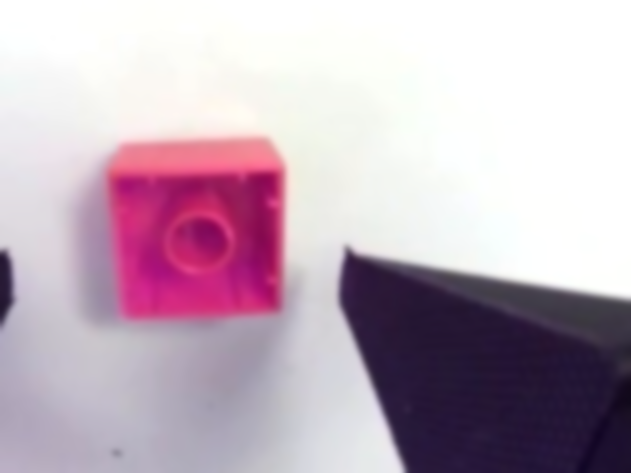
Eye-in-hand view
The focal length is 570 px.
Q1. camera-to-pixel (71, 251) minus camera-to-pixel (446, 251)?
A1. -23 millimetres

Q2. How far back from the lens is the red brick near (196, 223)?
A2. 109 millimetres

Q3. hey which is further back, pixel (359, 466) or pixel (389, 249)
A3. pixel (359, 466)

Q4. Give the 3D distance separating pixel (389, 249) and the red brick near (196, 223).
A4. 52 millimetres

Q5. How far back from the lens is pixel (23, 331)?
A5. 129 millimetres

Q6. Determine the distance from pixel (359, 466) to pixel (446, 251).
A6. 77 millimetres

